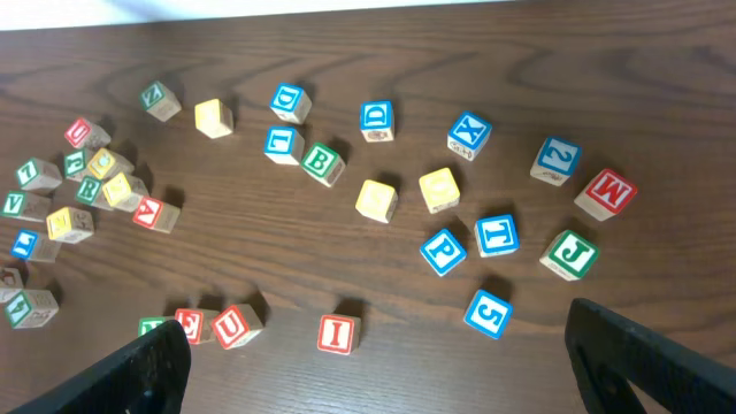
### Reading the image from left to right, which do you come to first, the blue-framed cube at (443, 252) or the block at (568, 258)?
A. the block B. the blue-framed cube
B

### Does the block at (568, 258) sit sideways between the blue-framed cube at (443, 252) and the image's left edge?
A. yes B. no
B

